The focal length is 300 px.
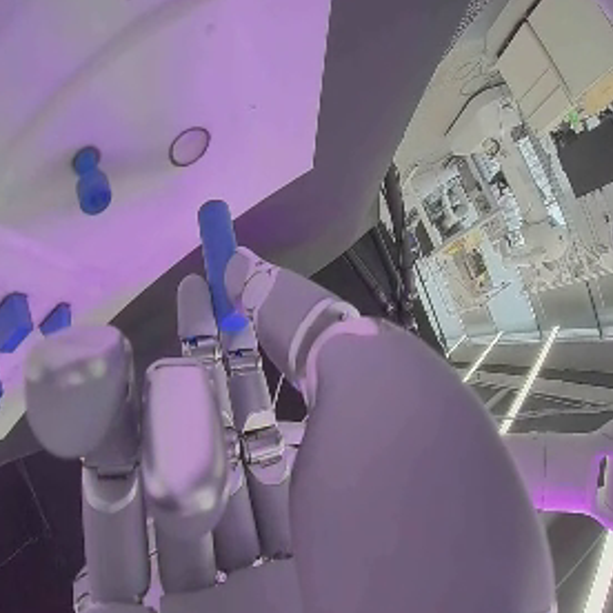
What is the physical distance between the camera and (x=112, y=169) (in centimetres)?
12.1

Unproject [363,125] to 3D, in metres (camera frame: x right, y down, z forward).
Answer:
(0.048, -0.130, 0.251)

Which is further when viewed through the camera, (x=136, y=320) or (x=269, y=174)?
(x=136, y=320)

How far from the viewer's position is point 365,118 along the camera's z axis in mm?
244

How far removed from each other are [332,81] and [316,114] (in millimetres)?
25

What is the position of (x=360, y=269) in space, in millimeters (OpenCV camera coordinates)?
(126, -70, 701)

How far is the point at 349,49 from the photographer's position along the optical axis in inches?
6.36

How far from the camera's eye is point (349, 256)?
0.700 metres

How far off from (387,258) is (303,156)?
54.5 centimetres

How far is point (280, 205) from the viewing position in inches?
11.41

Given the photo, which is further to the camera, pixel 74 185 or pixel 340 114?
pixel 340 114

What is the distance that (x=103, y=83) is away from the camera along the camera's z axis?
0.088 m

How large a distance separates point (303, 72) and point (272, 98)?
0.021 meters

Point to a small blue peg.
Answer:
(214, 247)

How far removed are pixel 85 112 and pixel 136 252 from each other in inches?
4.25

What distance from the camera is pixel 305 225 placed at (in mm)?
381

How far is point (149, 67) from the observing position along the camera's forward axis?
97 millimetres

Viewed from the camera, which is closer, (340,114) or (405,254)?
(340,114)
